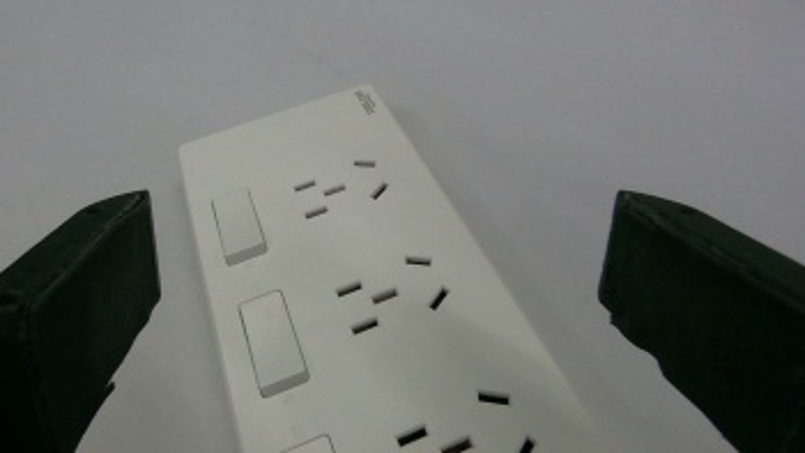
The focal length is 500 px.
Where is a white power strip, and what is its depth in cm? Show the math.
Location: (385, 357)
Edge pixels: (215, 328), (491, 267)
Apparent span = √((491 - 215)² + (328 - 267)²) = 283 px
Physical span ≈ 8.5 cm
Distance = focal length × physical span / apparent span = 500 × 8.5 / 283 = 15.0 cm
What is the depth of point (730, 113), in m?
0.210
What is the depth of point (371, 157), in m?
0.183
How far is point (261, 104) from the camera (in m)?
0.246
